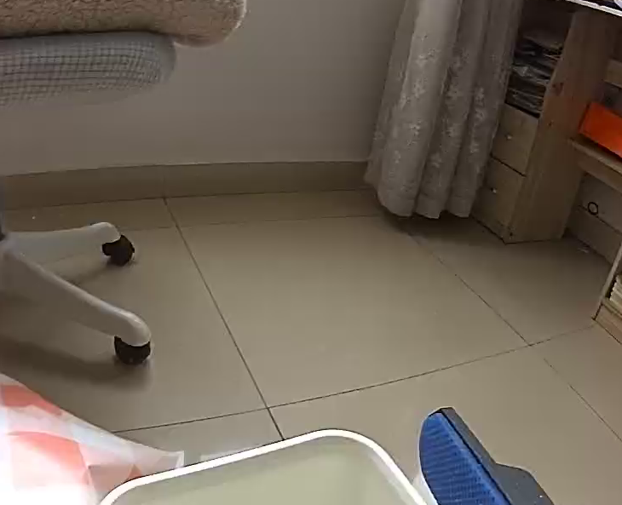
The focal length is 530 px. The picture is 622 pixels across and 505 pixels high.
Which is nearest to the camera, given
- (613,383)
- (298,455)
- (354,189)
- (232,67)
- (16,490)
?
(16,490)

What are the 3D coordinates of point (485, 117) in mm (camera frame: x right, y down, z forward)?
(472, -352, 1316)

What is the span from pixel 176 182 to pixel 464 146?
770 millimetres

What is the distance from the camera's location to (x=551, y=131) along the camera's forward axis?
132.7 cm

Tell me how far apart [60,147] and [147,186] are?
0.25 metres

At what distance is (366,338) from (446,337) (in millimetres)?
174

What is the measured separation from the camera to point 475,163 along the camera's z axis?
1.37 m

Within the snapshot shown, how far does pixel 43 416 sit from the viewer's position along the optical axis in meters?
0.38

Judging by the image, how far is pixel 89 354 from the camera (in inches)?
30.84

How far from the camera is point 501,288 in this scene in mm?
1228

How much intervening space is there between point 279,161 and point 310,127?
5.17 inches

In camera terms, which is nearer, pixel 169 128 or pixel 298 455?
pixel 298 455

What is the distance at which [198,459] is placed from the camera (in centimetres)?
65.7

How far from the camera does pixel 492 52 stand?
4.050ft

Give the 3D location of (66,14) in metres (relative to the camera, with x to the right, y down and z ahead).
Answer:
(-0.232, -0.241, 0.443)

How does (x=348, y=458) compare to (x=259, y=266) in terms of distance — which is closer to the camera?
(x=348, y=458)

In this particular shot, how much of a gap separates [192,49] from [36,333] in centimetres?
78.2

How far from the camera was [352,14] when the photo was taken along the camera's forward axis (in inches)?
52.59

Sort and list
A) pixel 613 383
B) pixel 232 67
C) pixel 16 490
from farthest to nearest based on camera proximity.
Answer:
pixel 232 67 → pixel 613 383 → pixel 16 490

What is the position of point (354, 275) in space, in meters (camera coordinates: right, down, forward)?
(0.097, 0.050, 1.159)

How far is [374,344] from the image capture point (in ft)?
3.14

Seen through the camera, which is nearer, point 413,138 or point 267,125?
point 413,138

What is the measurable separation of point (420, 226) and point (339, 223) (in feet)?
0.80
